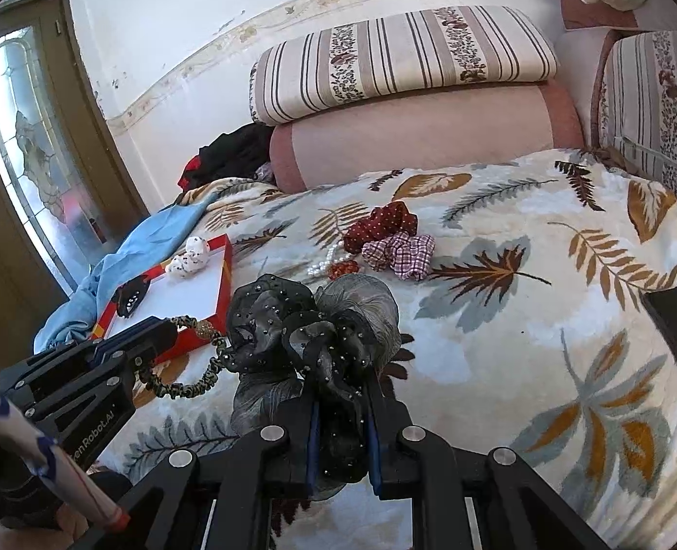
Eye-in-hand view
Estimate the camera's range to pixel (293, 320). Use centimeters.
11.5

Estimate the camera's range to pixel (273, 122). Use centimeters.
68.0

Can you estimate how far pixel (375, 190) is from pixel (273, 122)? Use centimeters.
35.5

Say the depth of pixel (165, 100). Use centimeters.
95.4

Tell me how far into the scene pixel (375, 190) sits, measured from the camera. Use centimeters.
54.5

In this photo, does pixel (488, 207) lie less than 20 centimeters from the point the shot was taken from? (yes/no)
no

